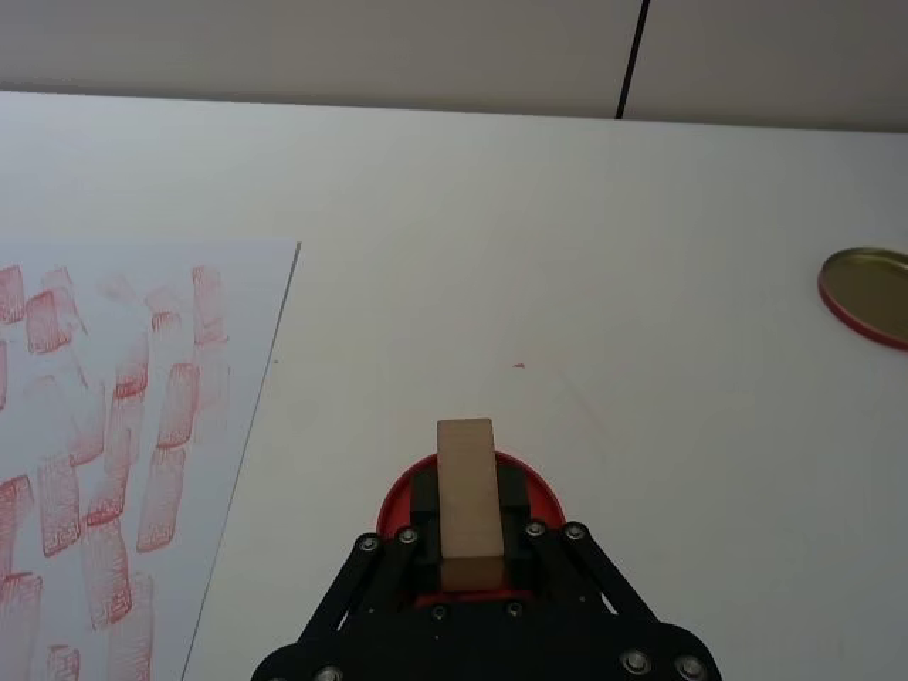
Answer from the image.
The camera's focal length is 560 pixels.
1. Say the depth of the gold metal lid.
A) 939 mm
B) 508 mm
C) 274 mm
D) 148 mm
C
